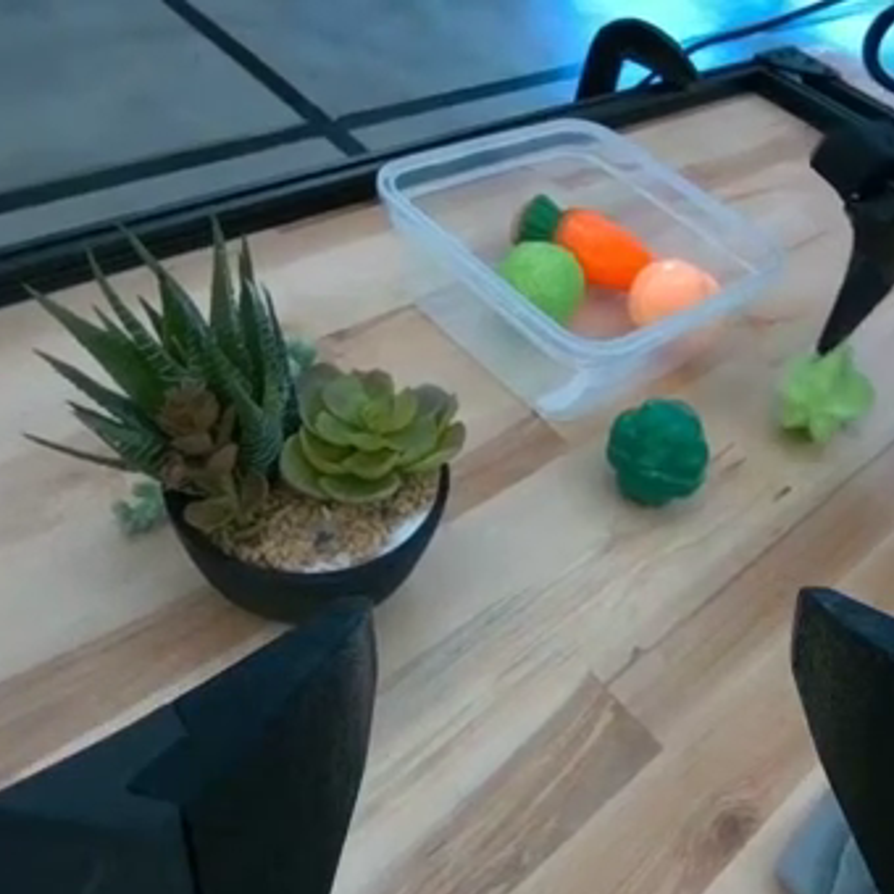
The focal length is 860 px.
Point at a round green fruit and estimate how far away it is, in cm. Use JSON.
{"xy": [537, 266], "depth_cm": 45.6}
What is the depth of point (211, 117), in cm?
225.7
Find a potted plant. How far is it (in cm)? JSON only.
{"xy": [293, 456], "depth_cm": 28.9}
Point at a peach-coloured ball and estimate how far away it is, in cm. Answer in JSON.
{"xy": [671, 285], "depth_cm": 45.2}
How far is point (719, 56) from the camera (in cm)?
77.7
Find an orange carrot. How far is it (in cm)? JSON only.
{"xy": [579, 227], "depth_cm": 48.9}
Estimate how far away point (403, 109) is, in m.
2.441
